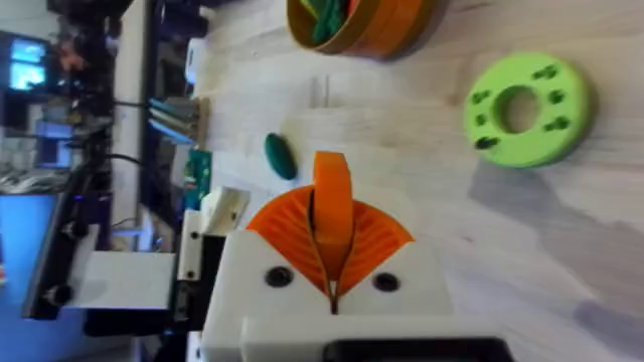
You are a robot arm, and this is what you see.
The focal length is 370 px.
> Which one is more in the foreground, point <622, 225> or point <355, 109>?
point <622, 225>
> how far behind point <484, 16>, depth-wise, is point <207, 239> in inches?
2.4 in
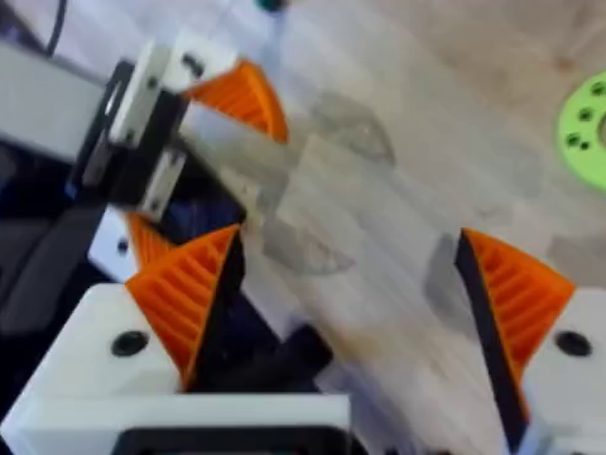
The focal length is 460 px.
> Which one is more in the foreground, point <59, 393> or point <559, 27>?
point <59, 393>
> how far behind point <111, 348>, depth-wise, is point <105, 127> in inches?
7.1 in
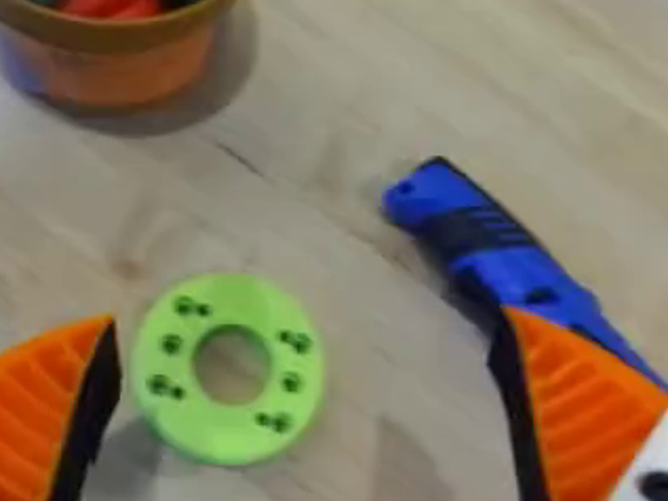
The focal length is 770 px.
> Which one is more in the foreground, point <291, 489> or point <449, 110>?
point <291, 489>
> how far behind point <622, 449>, depth-wise, is point <43, 352> in inches?
0.8 in
